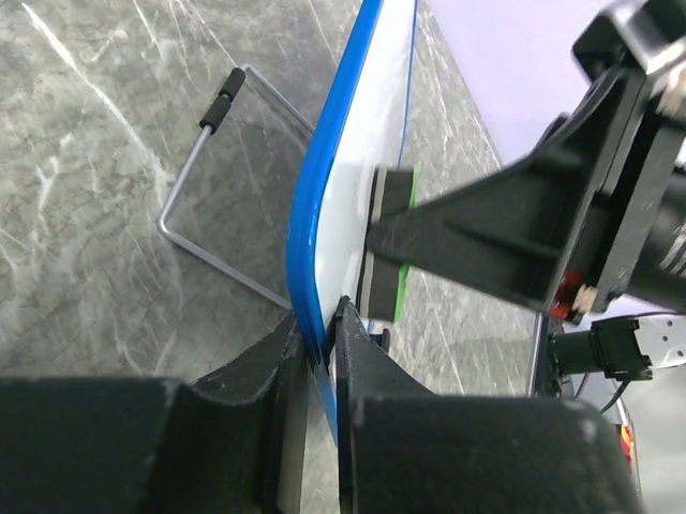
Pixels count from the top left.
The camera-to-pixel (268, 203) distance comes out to 28.7 cm.
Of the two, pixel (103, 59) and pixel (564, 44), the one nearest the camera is pixel (103, 59).
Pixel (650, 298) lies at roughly 18.0 cm from the camera.
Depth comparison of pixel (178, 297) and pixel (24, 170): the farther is pixel (178, 297).
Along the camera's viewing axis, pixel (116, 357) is 19.0 cm out.
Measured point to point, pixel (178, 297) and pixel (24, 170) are 8.8 cm apart.
